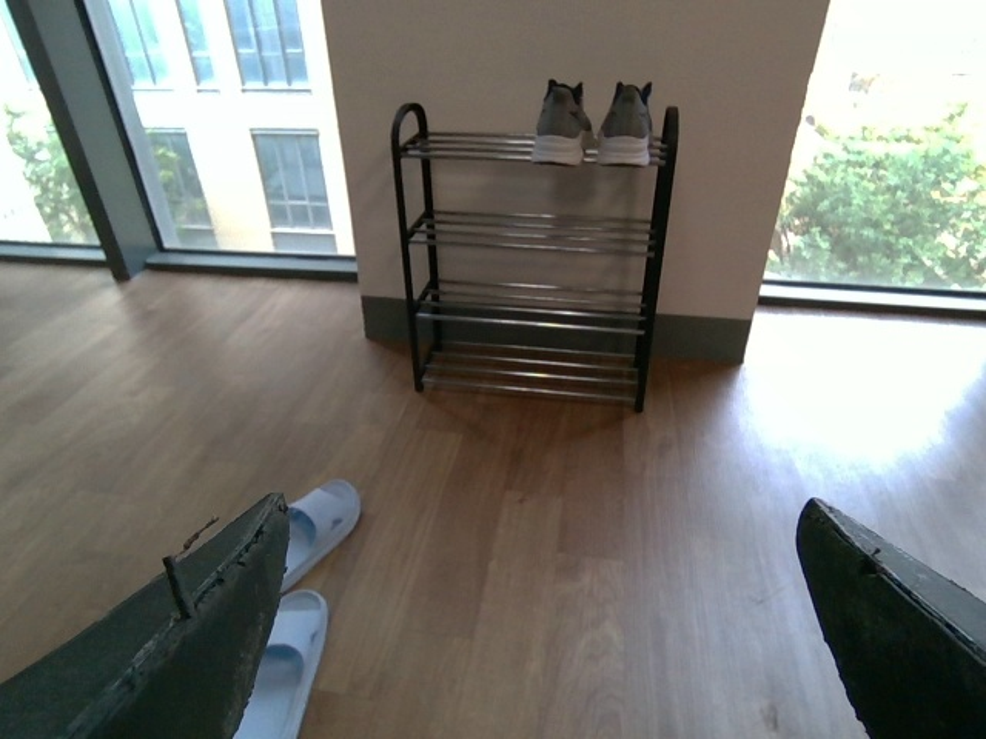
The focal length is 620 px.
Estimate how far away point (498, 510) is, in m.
0.948
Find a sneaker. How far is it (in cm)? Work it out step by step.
Position in the image: (563, 137)
Opposite edges: (559, 163), (573, 86)
Size in pixels = √((573 - 559)² + (163 - 86)²) = 78 px
Physical size ≈ 12.1 cm
Depth = focal length × physical size / size in pixels = 620 × 12.1 / 78 = 96.2 cm
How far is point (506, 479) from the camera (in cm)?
100.7
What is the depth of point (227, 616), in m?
0.079
